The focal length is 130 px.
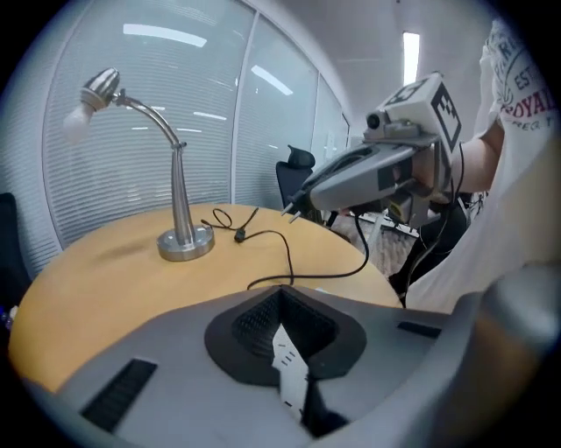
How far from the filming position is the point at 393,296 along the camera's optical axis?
200mm

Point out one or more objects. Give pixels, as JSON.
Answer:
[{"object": "plug", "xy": [289, 209]}]

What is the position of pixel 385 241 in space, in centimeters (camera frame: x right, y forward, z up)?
(198.4, 208.2, -37.7)

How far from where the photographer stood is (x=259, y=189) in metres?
1.091

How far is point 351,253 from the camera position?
35.3 cm

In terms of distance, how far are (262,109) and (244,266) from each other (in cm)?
111.5

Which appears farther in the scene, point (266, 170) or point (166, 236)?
point (266, 170)

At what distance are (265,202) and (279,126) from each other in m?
0.705

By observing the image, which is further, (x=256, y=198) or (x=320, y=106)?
(x=320, y=106)

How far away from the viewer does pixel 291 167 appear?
1.040 meters

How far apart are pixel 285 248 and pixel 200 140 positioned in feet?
2.475

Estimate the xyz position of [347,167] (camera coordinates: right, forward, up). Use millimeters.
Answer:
(56, 97, 45)

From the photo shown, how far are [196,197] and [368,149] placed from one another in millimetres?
847

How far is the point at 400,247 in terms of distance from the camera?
1.906 metres

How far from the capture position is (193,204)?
70.8 centimetres

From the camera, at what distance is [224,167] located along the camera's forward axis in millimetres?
795

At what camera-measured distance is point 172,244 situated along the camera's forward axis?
25.2 cm

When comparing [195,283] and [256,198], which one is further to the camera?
[256,198]
